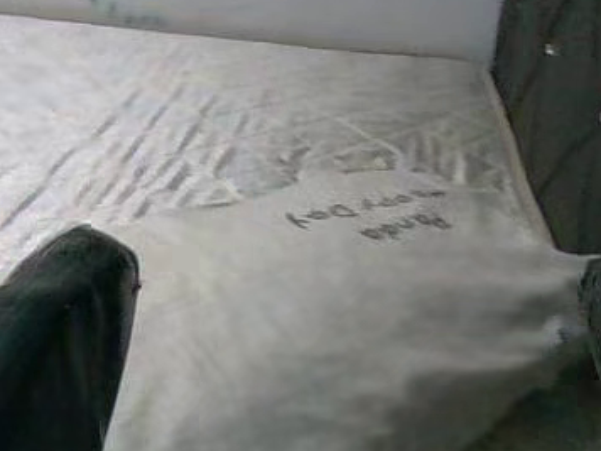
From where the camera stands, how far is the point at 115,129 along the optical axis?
1044 mm

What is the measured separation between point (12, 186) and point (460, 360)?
0.645 metres

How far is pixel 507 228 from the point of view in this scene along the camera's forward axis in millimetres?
592

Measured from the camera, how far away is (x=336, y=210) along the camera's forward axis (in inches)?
21.99

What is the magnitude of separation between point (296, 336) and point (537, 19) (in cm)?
78.7

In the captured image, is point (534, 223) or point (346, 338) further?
point (534, 223)

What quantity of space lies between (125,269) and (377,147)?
0.962 meters

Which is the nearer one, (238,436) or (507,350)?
(238,436)

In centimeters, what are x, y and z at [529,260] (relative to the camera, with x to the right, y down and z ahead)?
(18.7, 2.9, 55.8)

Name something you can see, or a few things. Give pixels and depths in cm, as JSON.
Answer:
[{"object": "pillow", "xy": [326, 328], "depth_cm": 44.7}]

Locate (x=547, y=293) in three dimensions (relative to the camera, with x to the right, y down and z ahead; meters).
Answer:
(0.195, 0.053, 0.540)

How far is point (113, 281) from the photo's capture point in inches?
3.44

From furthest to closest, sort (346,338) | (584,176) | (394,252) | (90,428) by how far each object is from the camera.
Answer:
1. (584,176)
2. (394,252)
3. (346,338)
4. (90,428)

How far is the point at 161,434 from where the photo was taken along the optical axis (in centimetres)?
37.1

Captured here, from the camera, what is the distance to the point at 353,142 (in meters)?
1.050

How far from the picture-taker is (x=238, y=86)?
3.994ft

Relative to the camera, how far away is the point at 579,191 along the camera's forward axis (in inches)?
29.37

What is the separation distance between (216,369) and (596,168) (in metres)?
0.483
